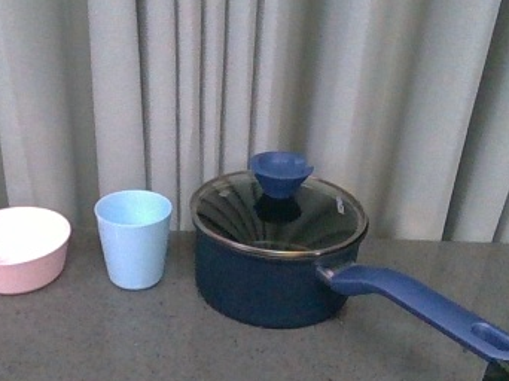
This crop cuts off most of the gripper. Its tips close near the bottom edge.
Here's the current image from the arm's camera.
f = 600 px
### Robot, how far are your fingertips from the long blue handle?
38.1 cm.

